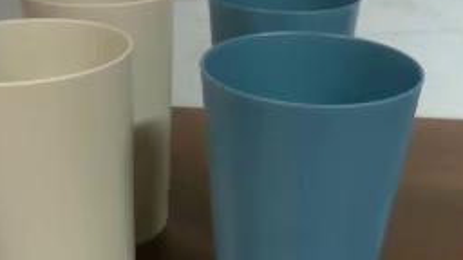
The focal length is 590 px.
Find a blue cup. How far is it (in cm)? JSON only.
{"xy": [319, 194], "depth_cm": 22.2}
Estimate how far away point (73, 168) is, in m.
0.239
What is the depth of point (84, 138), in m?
0.235
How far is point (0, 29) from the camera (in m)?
0.276
